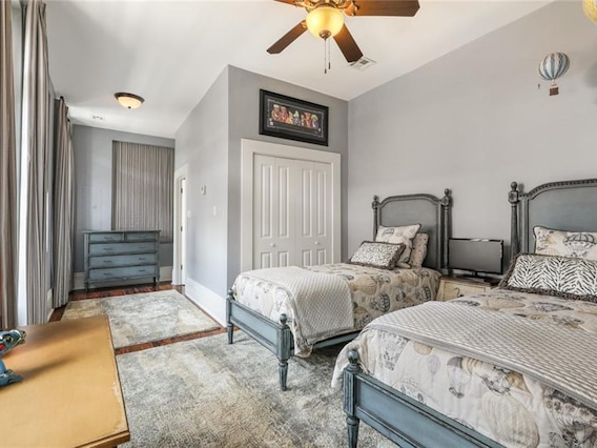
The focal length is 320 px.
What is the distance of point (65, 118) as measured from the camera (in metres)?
4.58

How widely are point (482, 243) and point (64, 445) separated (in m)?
3.20

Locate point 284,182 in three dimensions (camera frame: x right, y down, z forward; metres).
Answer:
(-0.18, -0.54, 4.08)

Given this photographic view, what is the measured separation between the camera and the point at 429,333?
1.32 m

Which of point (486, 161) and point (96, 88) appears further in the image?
point (96, 88)

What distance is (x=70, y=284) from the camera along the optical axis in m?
5.43

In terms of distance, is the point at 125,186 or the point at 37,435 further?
the point at 125,186

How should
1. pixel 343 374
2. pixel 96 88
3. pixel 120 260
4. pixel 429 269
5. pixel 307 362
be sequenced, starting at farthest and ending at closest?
pixel 120 260 → pixel 96 88 → pixel 429 269 → pixel 307 362 → pixel 343 374

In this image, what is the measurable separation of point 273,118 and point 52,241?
3.41 metres

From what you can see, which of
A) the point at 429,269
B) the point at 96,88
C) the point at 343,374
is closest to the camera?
the point at 343,374

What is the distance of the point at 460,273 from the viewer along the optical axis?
129 inches

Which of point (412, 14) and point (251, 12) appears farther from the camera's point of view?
point (251, 12)

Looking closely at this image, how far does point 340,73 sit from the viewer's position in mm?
3883

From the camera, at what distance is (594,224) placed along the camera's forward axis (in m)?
2.35

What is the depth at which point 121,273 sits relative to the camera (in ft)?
18.3

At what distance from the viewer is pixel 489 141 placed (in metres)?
3.05

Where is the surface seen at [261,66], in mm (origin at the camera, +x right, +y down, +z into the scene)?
(-428, -1824, 3674)

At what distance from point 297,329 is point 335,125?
3281 millimetres

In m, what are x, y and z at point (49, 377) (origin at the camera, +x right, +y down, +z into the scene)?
(-0.84, 0.52, 1.09)

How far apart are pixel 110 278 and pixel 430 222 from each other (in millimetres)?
5187

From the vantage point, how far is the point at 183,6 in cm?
265

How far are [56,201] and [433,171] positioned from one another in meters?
4.85

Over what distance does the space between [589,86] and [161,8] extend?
3.51 meters
